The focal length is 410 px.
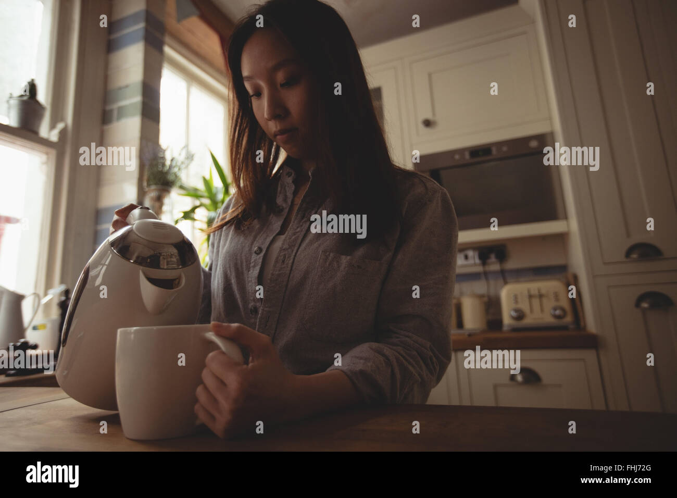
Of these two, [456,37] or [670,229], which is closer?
[670,229]

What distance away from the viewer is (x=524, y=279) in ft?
7.11

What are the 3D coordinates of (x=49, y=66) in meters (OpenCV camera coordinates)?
(-1.17, -0.74, 1.64)

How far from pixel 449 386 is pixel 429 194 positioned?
1.25m

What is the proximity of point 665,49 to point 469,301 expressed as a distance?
1.28 meters

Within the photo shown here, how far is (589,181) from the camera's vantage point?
5.28 ft

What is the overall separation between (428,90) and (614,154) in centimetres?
92

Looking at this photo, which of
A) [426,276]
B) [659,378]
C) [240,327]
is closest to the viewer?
[240,327]

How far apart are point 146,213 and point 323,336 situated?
1.15 feet

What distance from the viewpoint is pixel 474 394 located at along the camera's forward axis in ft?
5.55

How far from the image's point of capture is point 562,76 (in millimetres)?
1704

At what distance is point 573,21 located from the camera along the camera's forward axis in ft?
5.63

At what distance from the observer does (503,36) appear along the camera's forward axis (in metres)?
2.00

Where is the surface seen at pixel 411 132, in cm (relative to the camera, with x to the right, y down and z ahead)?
(38, -61, 214)

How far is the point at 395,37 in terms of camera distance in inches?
95.6

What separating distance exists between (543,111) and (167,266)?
1933 mm

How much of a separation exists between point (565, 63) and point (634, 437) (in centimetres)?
180

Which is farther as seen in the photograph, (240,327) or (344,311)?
(344,311)

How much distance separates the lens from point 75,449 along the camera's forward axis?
349 millimetres

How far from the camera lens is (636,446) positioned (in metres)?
0.31

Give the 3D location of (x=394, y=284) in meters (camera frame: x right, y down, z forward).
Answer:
(0.09, 0.06, 0.68)

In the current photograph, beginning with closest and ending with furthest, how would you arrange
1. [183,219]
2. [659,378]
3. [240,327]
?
[240,327] < [659,378] < [183,219]

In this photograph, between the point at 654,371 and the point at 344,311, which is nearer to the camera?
the point at 344,311
